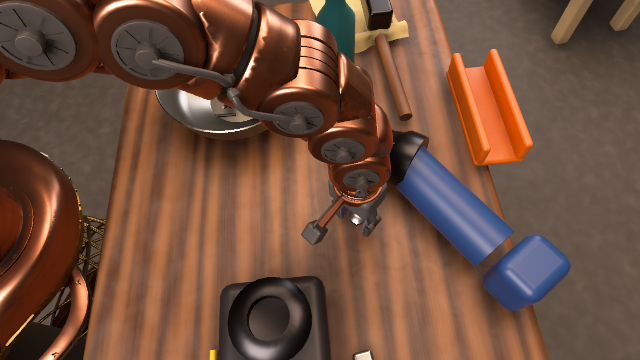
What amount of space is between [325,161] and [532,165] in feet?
4.540

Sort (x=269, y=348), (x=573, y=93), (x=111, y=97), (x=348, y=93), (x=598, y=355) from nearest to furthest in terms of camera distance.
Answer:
(x=348, y=93) → (x=269, y=348) → (x=598, y=355) → (x=573, y=93) → (x=111, y=97)

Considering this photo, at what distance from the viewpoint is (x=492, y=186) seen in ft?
2.380

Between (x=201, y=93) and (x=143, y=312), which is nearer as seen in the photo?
(x=201, y=93)

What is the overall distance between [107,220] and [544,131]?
156.9cm

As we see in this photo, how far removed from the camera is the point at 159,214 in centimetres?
73.3

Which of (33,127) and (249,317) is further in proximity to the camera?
(33,127)

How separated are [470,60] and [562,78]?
38.0 cm

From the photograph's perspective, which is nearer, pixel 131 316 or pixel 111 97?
pixel 131 316

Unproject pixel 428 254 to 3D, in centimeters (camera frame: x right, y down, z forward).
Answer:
(17.6, 12.1, 67.3)

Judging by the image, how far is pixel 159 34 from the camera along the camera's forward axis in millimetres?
282

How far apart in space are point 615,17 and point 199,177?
77.96 inches

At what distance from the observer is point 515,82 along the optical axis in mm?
1754

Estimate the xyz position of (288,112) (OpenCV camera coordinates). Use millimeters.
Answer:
(-27, -58, 360)

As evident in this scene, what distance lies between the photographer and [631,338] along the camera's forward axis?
1279 mm

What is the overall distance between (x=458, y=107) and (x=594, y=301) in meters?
0.980

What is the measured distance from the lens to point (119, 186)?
764 mm

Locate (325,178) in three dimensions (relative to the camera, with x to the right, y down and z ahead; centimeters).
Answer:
(1.0, -0.3, 74.8)

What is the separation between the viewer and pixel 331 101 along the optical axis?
13.86 inches

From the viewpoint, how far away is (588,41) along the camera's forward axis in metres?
1.834

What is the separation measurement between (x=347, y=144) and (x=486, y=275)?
0.351 m

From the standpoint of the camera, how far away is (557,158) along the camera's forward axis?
1.578 metres

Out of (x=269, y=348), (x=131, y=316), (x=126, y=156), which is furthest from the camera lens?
(x=126, y=156)
